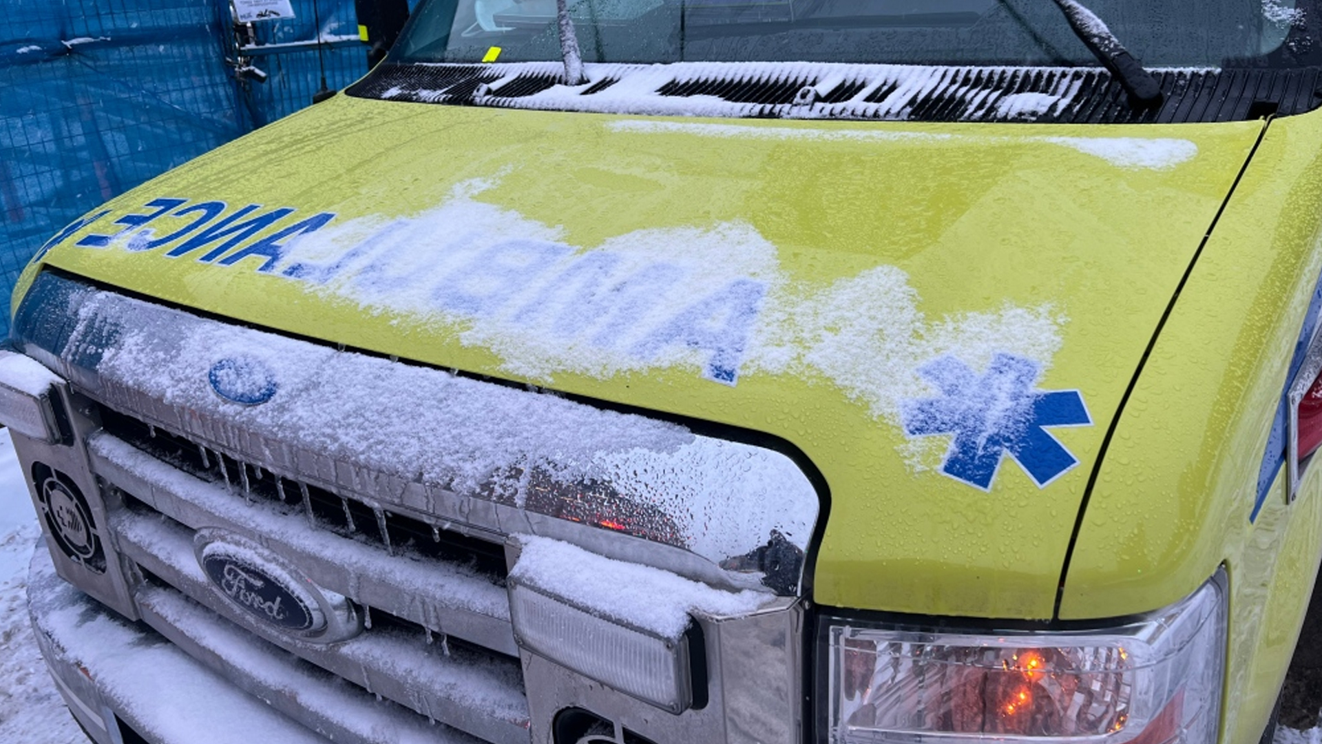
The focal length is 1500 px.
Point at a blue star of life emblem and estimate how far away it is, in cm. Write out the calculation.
Location: (995, 419)
Endpoints: (905, 404), (1090, 425)
Size in the image = sqrt((1090 - 905)**2 + (425 - 404)**2) = 186 px
Physical size ~ 17.7 cm
Depth = focal length * physical size / size in the image = 1500 * 17.7 / 186 = 142.7 cm
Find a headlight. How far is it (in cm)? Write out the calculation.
Location: (1033, 680)
Endpoints: (819, 689), (1219, 673)
Size in the image = sqrt((1219 - 819)**2 + (689 - 673)**2) = 400 px
Physical size ~ 37.2 cm
Depth = focal length * physical size / size in the image = 1500 * 37.2 / 400 = 139.5 cm
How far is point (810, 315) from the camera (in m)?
1.586
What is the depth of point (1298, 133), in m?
1.820
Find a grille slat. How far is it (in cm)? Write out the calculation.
Location: (323, 548)
Endpoints: (89, 449), (513, 636)
Size in the image = sqrt((513 - 89)**2 + (636 - 449)**2) = 463 px
Physical size ~ 53.3 cm
Depth = focal length * physical size / size in the image = 1500 * 53.3 / 463 = 172.7 cm
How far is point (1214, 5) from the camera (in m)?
2.027
